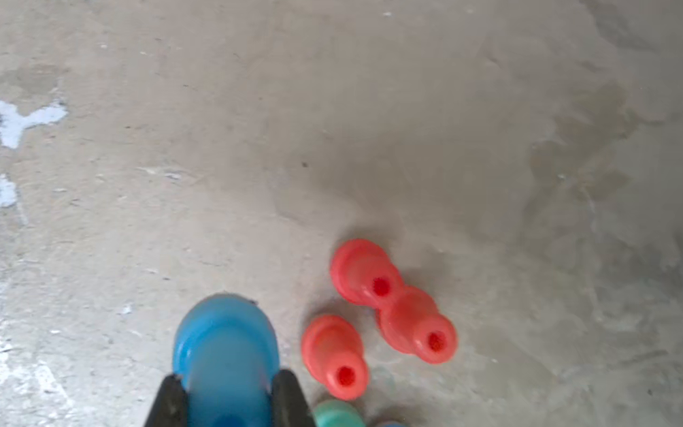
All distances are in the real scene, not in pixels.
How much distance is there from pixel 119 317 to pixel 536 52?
0.226 metres

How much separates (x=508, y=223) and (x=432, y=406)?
0.085m

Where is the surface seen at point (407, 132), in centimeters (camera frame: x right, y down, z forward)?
(2.9, -3.6, 22.7)

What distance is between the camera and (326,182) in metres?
0.218

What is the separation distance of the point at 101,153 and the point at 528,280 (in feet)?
0.667

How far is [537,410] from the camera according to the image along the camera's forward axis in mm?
252

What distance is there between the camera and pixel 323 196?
218 millimetres

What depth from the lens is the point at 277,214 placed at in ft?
0.697

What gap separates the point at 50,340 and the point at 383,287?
0.474 ft

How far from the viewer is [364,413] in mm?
230

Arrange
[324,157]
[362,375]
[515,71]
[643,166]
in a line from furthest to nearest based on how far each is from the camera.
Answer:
1. [643,166]
2. [515,71]
3. [324,157]
4. [362,375]

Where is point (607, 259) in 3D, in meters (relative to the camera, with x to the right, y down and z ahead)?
(0.117, 0.016, 0.257)

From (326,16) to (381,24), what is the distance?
0.086 feet

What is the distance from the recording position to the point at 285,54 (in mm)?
208

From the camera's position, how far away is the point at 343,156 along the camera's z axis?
219 mm

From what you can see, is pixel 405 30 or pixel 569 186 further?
pixel 569 186

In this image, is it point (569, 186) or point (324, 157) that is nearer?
point (324, 157)

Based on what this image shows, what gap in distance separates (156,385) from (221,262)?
58 millimetres

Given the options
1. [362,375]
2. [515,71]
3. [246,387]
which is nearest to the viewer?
[246,387]

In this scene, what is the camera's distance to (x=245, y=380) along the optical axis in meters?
0.094

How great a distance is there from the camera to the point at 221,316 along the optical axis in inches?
4.34

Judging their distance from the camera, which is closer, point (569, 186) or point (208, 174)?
point (208, 174)

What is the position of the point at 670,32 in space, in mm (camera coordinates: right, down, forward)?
(153, -84, 259)
